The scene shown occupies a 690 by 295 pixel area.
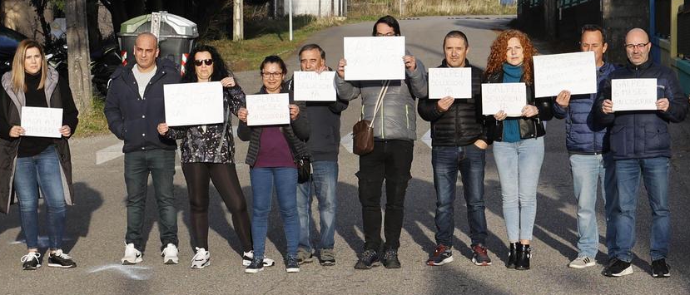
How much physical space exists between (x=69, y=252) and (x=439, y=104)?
324 cm

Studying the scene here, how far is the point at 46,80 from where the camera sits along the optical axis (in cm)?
895

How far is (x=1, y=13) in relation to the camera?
40.3m

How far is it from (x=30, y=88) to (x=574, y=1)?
24.2 metres

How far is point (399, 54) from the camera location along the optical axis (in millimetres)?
8380

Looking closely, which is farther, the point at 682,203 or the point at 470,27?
the point at 470,27

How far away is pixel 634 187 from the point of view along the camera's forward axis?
27.6 feet

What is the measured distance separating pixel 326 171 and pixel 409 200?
3387 millimetres

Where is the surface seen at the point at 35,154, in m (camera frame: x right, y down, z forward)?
(-2.18, 0.05, 8.98)

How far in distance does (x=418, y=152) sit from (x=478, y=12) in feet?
151

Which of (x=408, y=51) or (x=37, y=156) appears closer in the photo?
(x=37, y=156)

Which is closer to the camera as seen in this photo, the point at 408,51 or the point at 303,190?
the point at 303,190

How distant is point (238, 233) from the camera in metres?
9.14

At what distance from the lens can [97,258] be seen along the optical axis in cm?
947

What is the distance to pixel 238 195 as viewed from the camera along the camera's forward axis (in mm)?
8992

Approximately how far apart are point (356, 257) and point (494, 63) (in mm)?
1813

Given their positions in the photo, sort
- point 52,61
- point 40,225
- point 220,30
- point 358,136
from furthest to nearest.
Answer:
1. point 220,30
2. point 52,61
3. point 40,225
4. point 358,136

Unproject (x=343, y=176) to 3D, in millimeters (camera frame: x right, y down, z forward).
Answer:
(-18, 312, 13760)

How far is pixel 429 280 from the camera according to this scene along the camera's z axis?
8402mm

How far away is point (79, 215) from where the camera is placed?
38.1 feet

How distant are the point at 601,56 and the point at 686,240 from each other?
6.20ft

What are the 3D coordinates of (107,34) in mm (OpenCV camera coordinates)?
(-8785, -4194, 47423)

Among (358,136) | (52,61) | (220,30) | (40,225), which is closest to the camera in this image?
(358,136)
